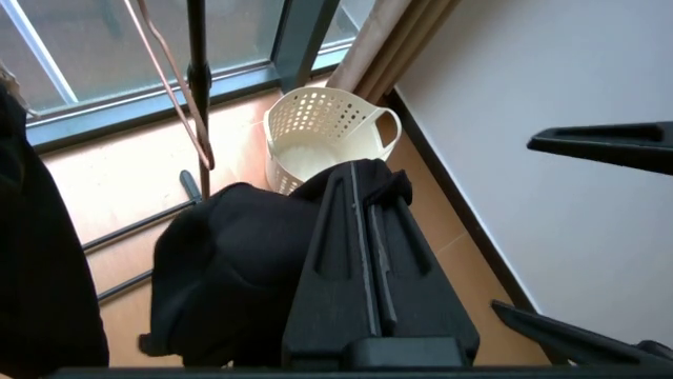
hey which is further back, the surface at <497, 47> or the surface at <230, 139>
the surface at <230, 139>
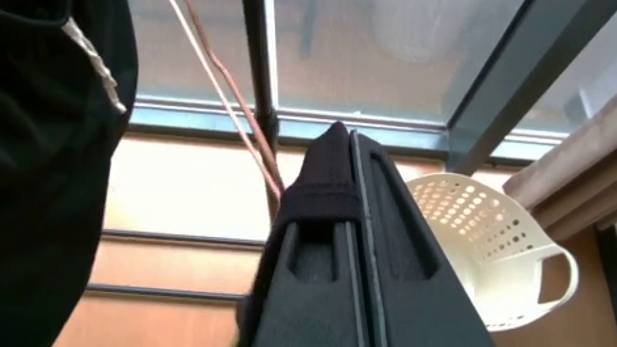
hey which is further back, the surface at <228, 305> or the surface at <449, 8>
the surface at <228, 305>
